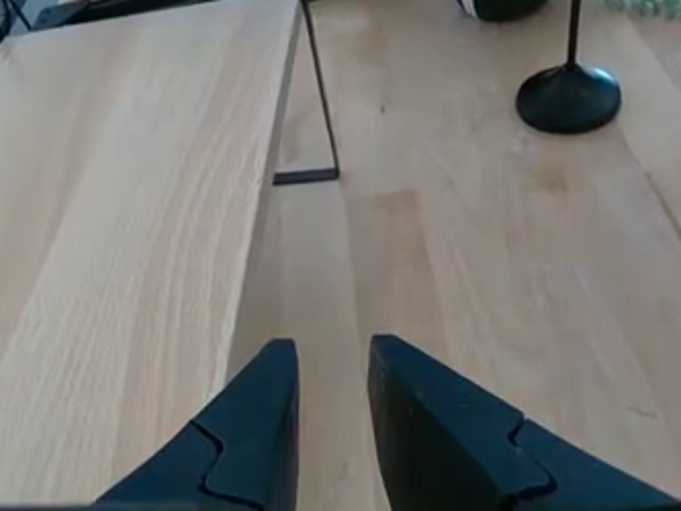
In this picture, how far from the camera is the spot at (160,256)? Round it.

0.26 m

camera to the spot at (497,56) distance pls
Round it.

0.55 m

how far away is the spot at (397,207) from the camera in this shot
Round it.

0.46 m

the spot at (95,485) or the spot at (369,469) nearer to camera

the spot at (95,485)

